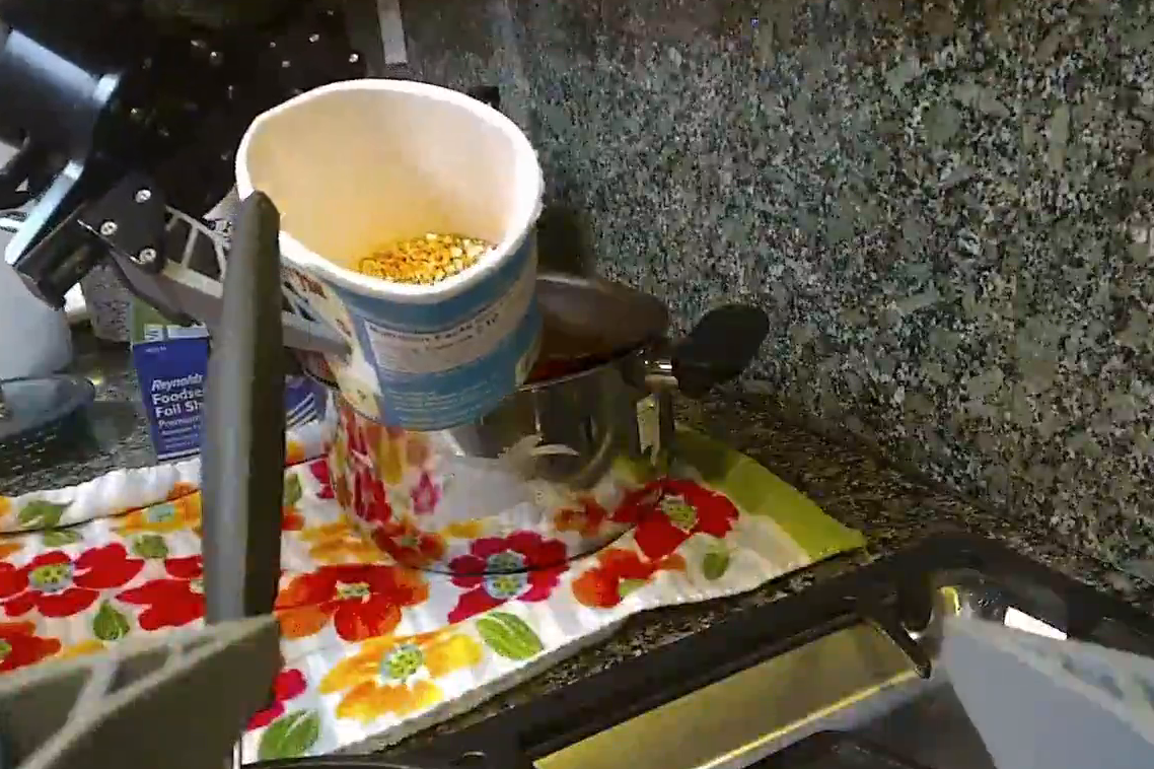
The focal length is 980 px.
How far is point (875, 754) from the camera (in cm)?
33.0
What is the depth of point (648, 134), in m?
0.723
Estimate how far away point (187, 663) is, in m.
0.092
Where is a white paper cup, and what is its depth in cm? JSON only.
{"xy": [380, 162], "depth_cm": 31.7}
